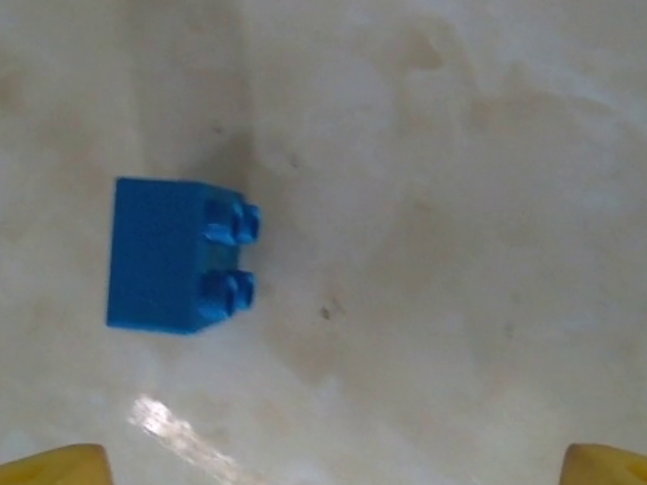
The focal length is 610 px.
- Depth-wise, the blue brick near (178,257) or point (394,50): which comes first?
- the blue brick near (178,257)
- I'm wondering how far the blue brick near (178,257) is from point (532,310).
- 83mm
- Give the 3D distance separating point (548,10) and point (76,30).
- 120mm
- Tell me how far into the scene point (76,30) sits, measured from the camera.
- 161mm
